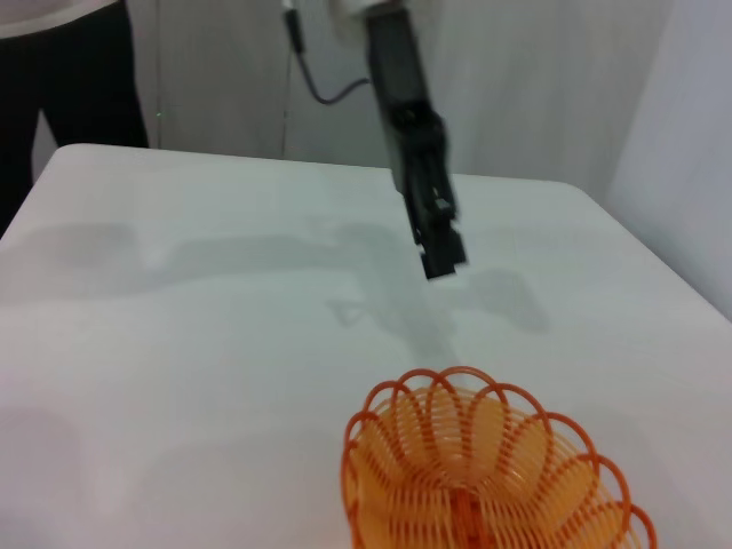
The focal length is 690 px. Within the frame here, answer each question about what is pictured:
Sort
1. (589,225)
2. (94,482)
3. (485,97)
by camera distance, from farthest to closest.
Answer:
1. (485,97)
2. (589,225)
3. (94,482)

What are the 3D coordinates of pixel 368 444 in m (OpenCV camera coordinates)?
(-0.003, 0.085, 0.350)

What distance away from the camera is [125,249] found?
562mm

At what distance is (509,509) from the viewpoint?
14.29 inches

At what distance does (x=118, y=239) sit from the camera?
1.886ft

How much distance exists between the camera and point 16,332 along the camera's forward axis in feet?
1.483

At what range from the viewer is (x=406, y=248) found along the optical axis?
2.148 ft

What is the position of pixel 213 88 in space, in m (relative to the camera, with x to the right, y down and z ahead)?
(-0.391, -0.458, 1.697)

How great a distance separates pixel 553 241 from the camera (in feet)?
2.406

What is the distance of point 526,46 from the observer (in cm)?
117.8

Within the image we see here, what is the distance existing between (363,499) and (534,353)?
260mm

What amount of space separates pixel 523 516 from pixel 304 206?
417 mm

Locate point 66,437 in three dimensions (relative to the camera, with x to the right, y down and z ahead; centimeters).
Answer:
(-16.8, 8.8, 38.2)

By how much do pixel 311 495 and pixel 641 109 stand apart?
25.61 inches

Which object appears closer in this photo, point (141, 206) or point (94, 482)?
point (94, 482)

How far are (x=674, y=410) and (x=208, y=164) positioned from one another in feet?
1.675

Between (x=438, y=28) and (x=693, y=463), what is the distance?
4.491 feet

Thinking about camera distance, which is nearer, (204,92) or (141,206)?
(141,206)

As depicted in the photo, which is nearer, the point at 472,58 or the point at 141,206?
the point at 141,206

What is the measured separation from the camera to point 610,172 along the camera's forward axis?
89.2 cm

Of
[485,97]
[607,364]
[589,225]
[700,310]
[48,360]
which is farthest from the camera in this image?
[485,97]

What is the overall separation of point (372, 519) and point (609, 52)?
2.629 feet

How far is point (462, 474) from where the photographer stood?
0.379 meters
